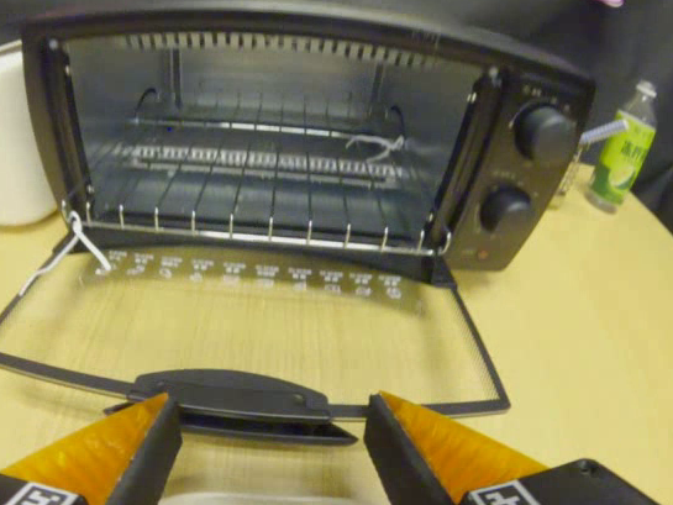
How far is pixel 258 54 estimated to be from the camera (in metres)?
0.35

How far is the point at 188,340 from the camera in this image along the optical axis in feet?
0.68

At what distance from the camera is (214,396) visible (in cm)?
14.3

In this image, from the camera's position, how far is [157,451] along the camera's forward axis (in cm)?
10.2

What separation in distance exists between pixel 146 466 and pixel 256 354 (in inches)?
4.62

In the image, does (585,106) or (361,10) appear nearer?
(361,10)

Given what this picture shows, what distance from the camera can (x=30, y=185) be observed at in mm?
224

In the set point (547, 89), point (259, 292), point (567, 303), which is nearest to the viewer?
point (547, 89)

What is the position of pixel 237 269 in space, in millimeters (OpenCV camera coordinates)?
(-65, 13, 261)

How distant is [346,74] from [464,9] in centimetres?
34.0

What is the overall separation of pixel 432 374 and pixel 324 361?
6.3 centimetres

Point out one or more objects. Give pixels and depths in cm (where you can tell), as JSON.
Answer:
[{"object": "black toaster oven", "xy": [288, 142]}, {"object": "green bottle", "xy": [621, 148]}, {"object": "handle", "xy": [234, 401], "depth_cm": 14.3}]

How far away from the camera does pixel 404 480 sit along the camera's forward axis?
9.8 cm

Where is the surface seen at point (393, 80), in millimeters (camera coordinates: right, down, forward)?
(58, -182, 345)

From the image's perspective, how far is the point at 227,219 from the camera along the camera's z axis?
24.8 centimetres

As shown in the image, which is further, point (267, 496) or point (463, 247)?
point (463, 247)

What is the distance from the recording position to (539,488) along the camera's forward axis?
0.07 metres

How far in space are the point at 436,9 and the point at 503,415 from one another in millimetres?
612
